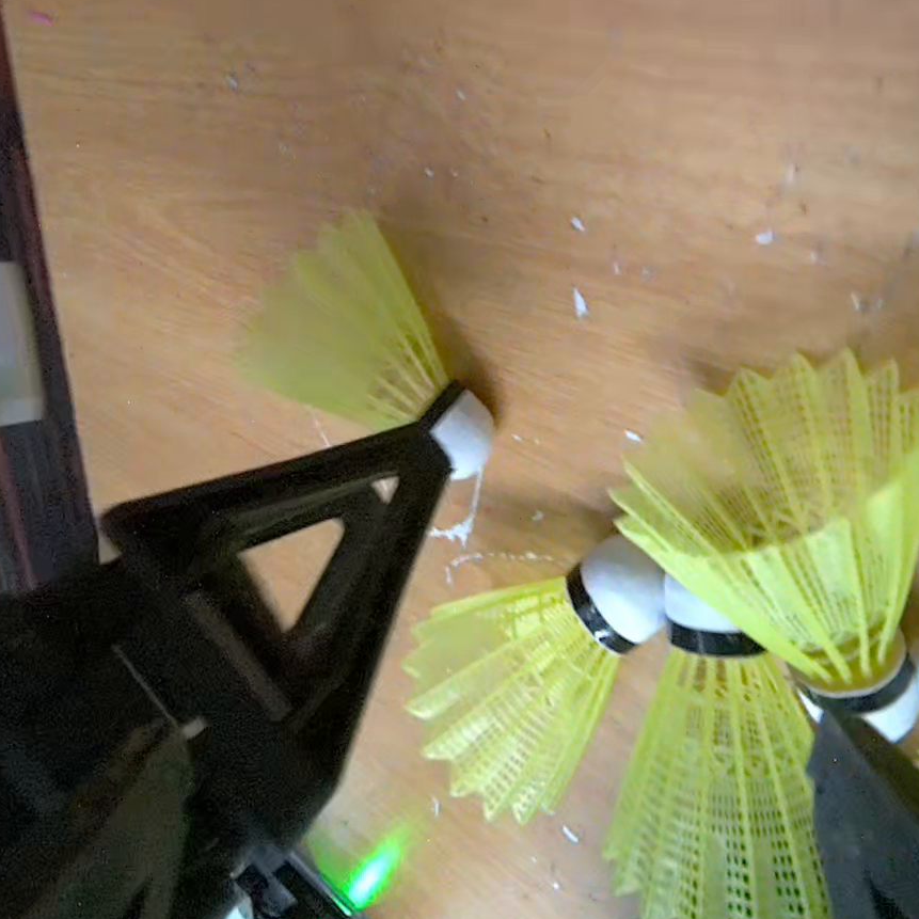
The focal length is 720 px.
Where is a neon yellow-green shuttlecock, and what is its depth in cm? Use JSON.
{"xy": [763, 549], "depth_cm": 14.3}
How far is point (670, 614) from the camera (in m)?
0.18
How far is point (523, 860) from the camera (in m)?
0.28
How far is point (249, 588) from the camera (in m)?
0.15
